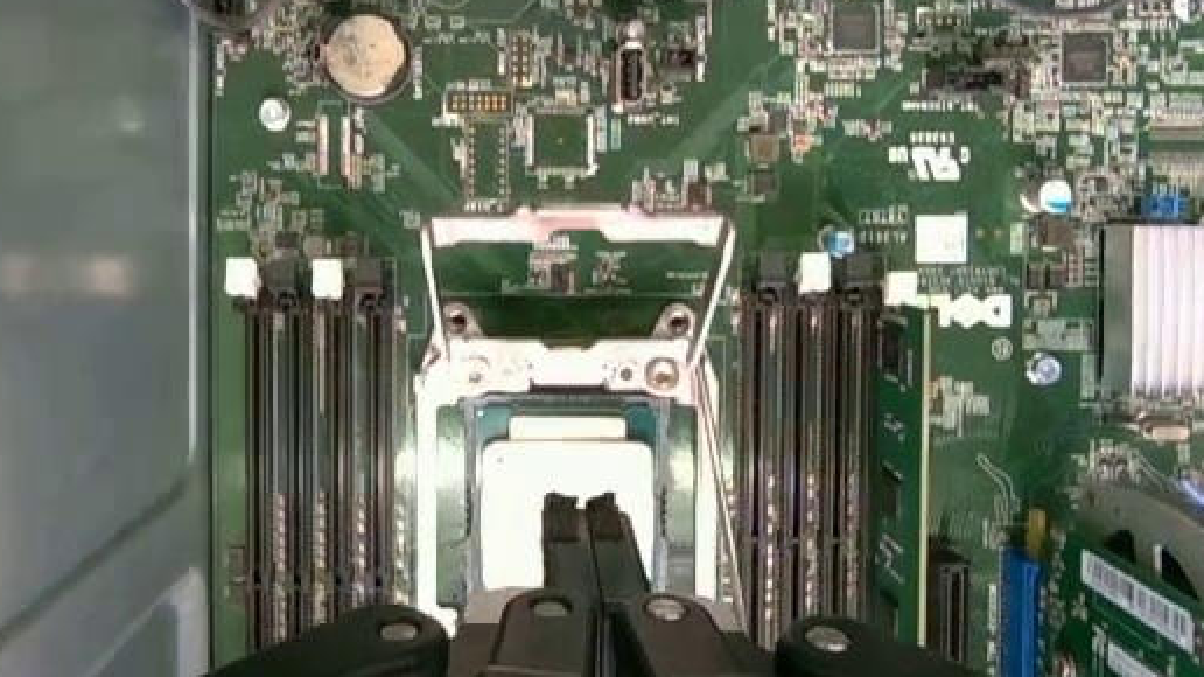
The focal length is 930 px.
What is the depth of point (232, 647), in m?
0.237
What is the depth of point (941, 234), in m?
0.235
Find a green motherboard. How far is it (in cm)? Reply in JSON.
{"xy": [915, 164], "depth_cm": 23.5}
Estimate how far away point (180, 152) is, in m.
0.224
